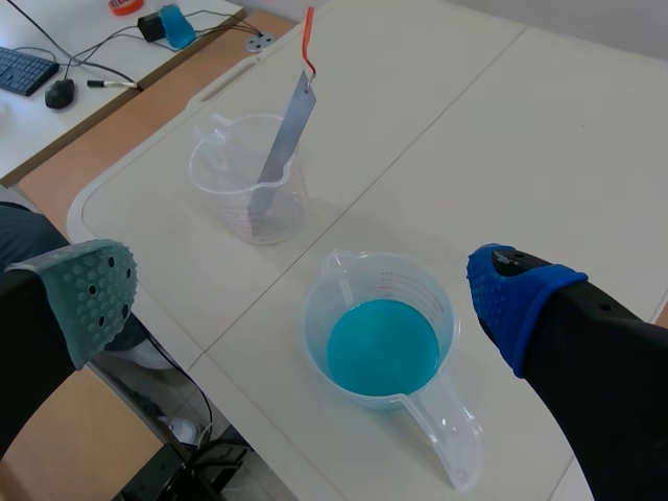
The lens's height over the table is 31.2 cm.
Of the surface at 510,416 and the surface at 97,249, the surface at 97,249 is higher.
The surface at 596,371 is 23.2 cm above the table.
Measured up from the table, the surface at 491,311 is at 21.2 cm.
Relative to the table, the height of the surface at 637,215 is 0.0 cm.
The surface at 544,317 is 22.5 cm above the table.
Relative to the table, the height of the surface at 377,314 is 2.8 cm.
